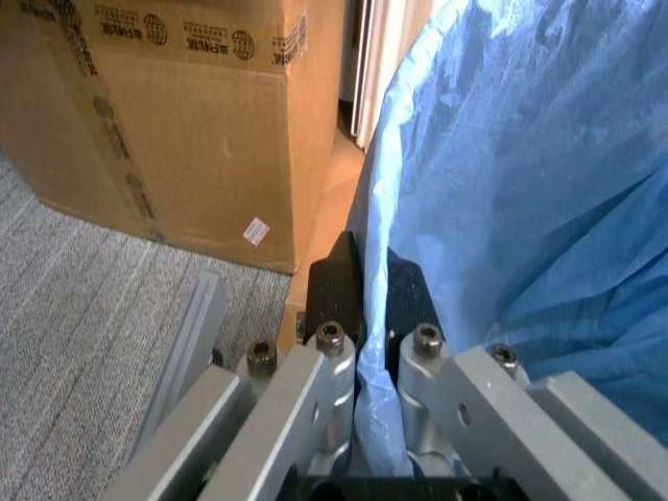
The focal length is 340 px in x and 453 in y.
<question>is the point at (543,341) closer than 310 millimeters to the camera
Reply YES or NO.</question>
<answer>YES.</answer>
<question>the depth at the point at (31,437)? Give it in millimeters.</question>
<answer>Approx. 459 millimeters.</answer>
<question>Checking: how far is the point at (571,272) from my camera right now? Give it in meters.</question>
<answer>Approx. 0.221 meters.</answer>
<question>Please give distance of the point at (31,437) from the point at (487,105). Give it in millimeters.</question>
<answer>Approx. 615 millimeters.</answer>
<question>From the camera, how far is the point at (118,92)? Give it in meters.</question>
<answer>Approx. 0.442 meters.</answer>
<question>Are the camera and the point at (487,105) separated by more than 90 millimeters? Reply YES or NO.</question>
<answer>YES.</answer>
